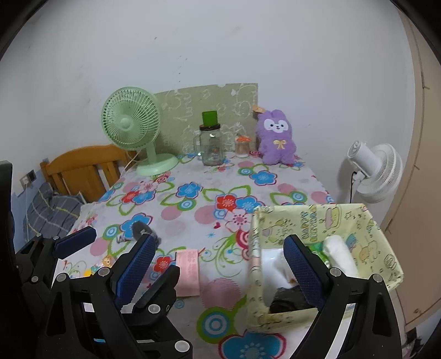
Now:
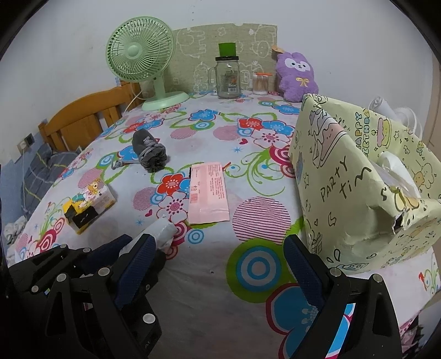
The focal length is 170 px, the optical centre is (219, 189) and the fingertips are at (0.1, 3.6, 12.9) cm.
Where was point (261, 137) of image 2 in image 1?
[232, 219]
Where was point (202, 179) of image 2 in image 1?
[183, 265]
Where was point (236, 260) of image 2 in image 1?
[202, 319]
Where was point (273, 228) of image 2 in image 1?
[227, 300]
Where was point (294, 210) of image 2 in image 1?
[244, 288]
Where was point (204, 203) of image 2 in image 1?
[184, 284]
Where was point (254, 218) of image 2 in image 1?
[216, 294]
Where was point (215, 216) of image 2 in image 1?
[191, 292]
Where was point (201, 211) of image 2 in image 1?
[181, 289]
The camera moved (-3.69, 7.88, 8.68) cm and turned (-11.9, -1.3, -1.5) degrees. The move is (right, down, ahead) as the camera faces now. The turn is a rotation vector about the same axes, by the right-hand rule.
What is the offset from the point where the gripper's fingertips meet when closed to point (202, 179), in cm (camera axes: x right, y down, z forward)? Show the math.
Match in image 1: (183, 265)
Lens distortion: too large to triangulate
Depth by eye ≈ 19.2 cm
Right of the camera = (x - centre x) * depth / focal length = (202 - 219) * 19.2 / 170 = -1.9 cm
Down from the camera = (y - centre y) * depth / focal length = (179 - 189) * 19.2 / 170 = -1.1 cm
From the fingertips = (right, down, depth) - fingertips = (-1.9, -1.1, 19.2) - (0.1, 3.6, 12.9) = (-2.0, -4.7, 6.3) cm
Would closing now pinch that exact spot? no
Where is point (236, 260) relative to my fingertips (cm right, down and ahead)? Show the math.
Match in image 1: (202, 319)
Lens distortion: too large to triangulate
Depth by eye ≈ 13.1 cm
Right of the camera ≈ 1.4 cm
Down from the camera ≈ 5.9 cm
From the fingertips = (right, down, depth) - fingertips = (1.4, 5.9, 13.1) - (0.1, 3.6, 12.9) = (1.3, 2.3, 0.2) cm
Would closing now pinch that exact spot? no
